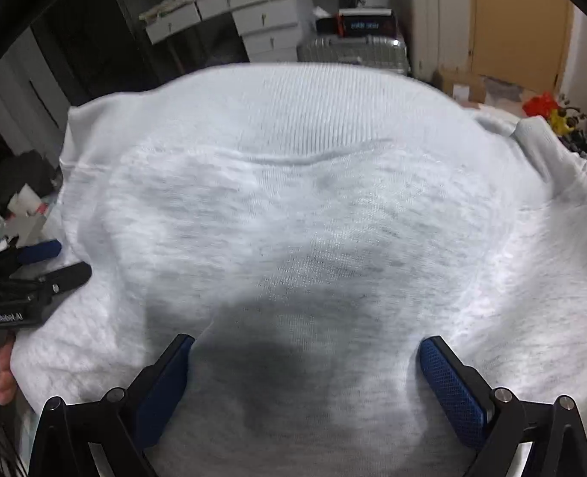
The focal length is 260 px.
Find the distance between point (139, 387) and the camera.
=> 2.5 inches
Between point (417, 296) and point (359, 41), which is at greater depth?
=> point (359, 41)
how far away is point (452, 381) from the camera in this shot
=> 2.7 inches
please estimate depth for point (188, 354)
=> 3.7 inches
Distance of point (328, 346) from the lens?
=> 3.7 inches
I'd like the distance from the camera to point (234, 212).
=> 4.9 inches
